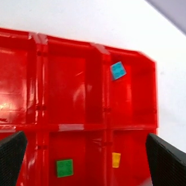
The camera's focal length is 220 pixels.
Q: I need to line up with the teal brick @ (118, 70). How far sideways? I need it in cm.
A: Around 5.6 cm right.
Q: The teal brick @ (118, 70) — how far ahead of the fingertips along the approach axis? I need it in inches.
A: Around 11.7 in to go.
